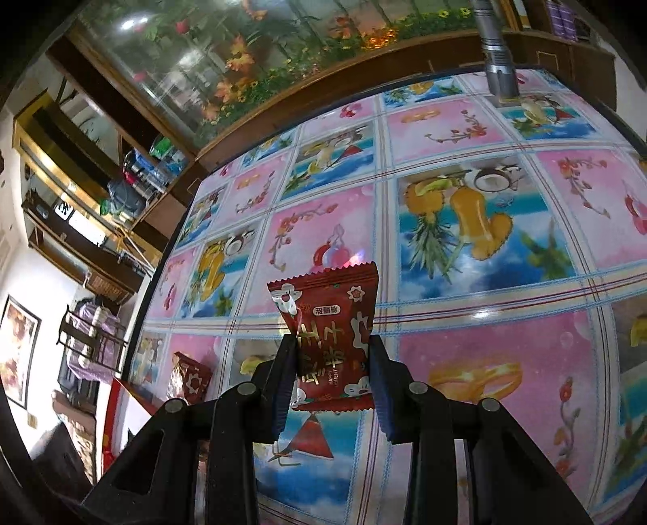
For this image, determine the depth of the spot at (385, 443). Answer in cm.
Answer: 11.5
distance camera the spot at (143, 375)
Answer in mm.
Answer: 281
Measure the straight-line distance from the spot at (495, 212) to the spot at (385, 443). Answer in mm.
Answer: 170
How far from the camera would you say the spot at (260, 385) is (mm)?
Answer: 81
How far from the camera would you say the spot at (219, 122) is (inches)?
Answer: 39.6
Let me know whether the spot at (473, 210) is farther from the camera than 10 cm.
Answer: Yes
